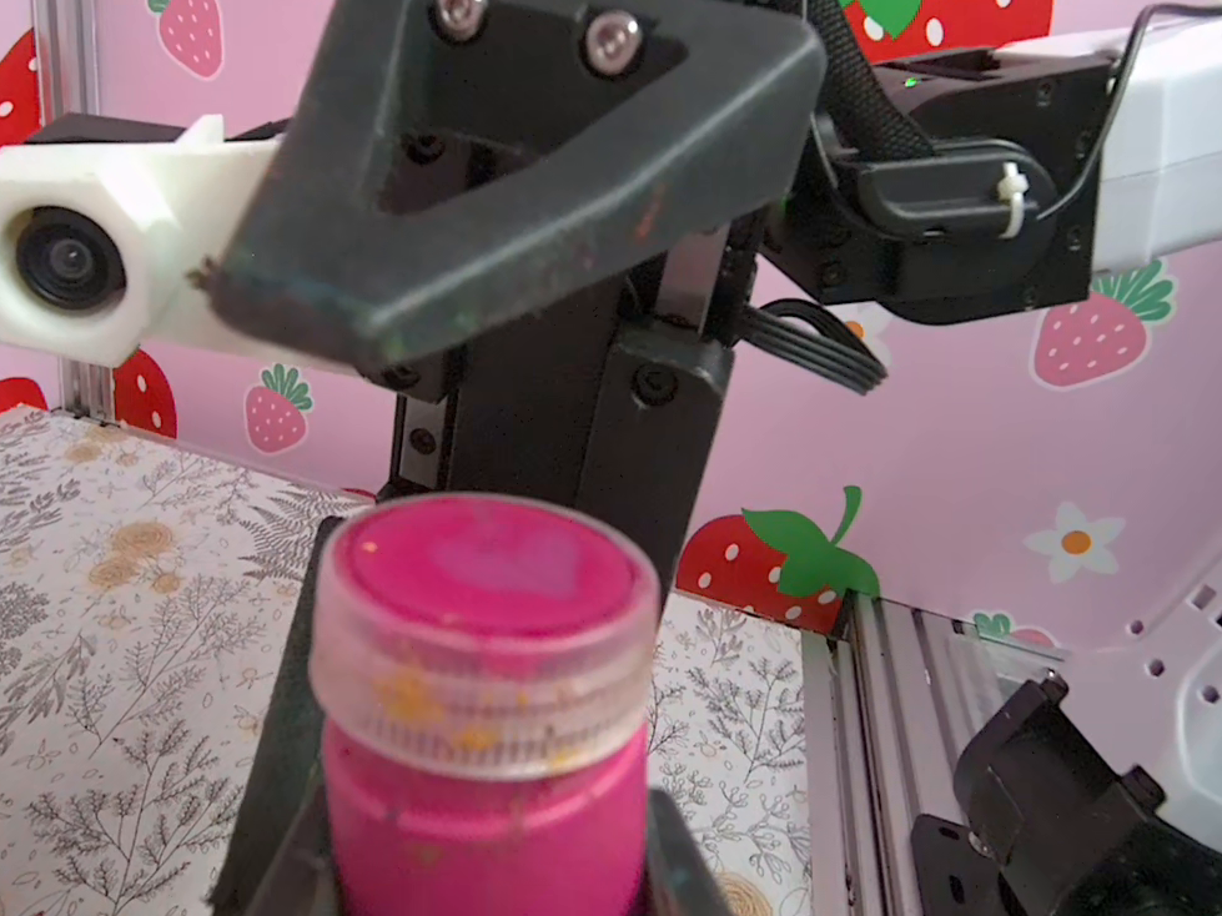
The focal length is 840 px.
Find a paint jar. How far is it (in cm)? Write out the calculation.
Position in the image: (491, 603)
Edges: (322, 758), (646, 777)
Span in the image = √((646 − 322)² + (777 − 758)²) = 325 px
Real span ≈ 2.9 cm
Distance = focal length × real span / span in the image = 840 × 2.9 / 325 = 7.5 cm
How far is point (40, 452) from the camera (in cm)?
68.5
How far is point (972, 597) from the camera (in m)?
0.617
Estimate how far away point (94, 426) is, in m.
0.733
